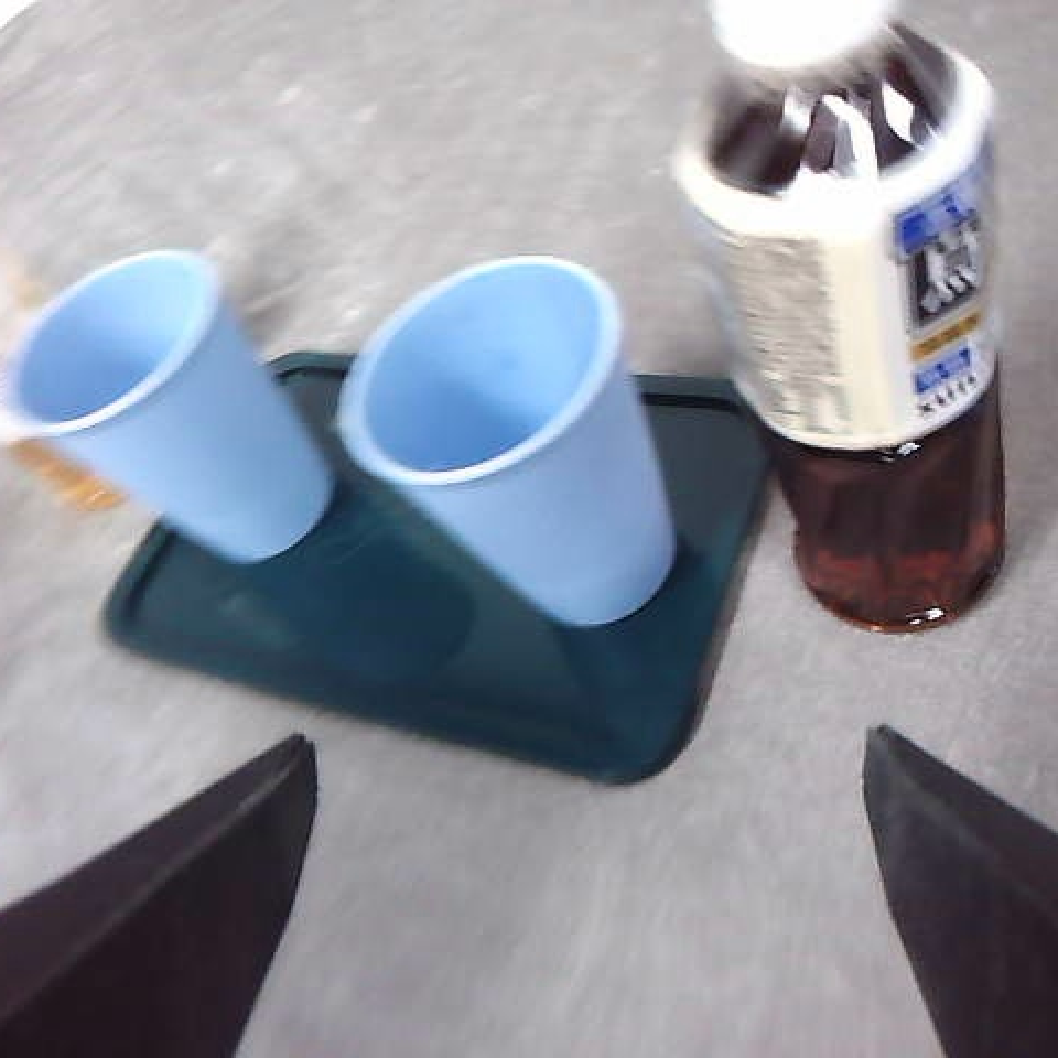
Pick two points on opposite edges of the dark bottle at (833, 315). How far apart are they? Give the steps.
Actual size: about 5.9 cm
Opposite edges: (724, 319), (990, 310)
Size in pixels = sqrt((990 - 724)^2 + (319 - 310)^2) = 266 px
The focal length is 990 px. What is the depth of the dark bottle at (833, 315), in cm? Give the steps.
Distance from the camera = focal length * actual size / size in pixels = 990 * 5.9 / 266 = 22.0 cm
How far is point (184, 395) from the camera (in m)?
0.34
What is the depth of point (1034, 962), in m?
0.08
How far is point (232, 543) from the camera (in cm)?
40.1
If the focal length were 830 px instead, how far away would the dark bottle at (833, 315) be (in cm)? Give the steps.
Distance from the camera = focal length * actual size / size in pixels = 830 * 5.9 / 266 = 18.4 cm
